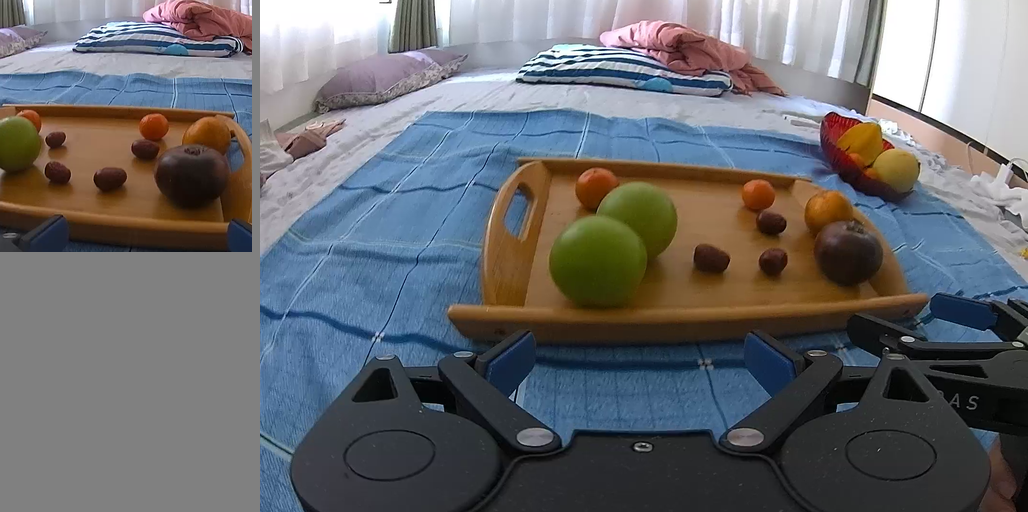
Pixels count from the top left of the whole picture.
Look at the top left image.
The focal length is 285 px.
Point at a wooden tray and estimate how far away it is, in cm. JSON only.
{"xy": [91, 220], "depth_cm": 20.2}
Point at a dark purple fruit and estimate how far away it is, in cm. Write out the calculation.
Position in the image: (192, 175)
Opposite edges: (154, 176), (229, 176)
Size in pixels = 229 - 154 = 75 px
Actual size ≈ 6.3 cm
Distance = focal length · actual size / size in pixels = 285 · 6.3 / 75 = 23.9 cm
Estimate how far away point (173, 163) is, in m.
0.233
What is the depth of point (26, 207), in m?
0.208
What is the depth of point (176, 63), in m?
0.929
